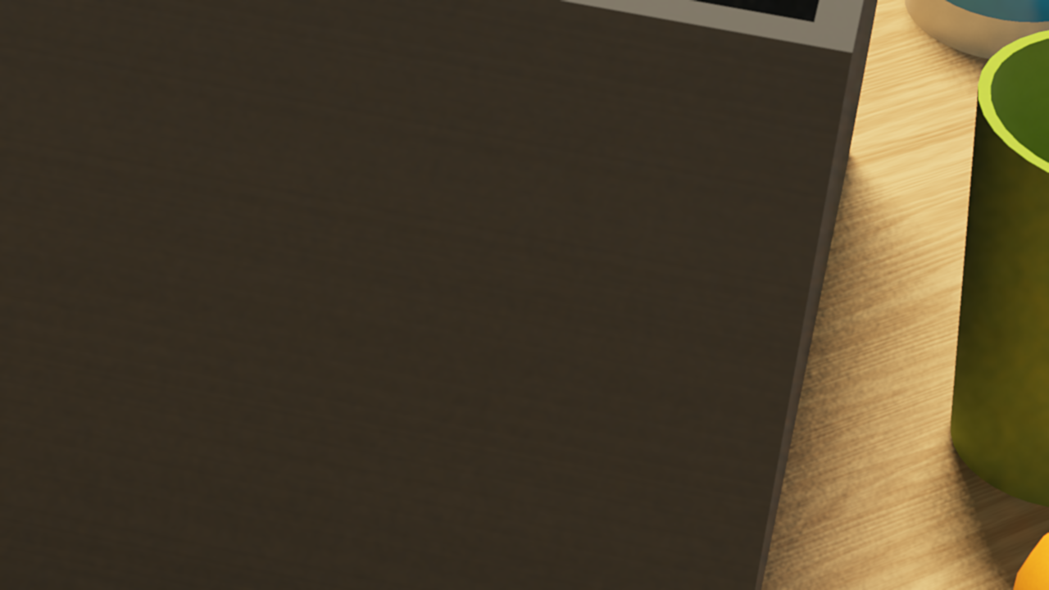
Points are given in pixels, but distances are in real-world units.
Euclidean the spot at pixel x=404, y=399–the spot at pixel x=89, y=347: 6.5 cm.
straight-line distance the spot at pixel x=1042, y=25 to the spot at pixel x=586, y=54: 43.0 cm.
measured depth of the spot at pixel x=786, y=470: 75.9 cm.
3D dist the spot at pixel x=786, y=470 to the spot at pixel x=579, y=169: 24.1 cm.
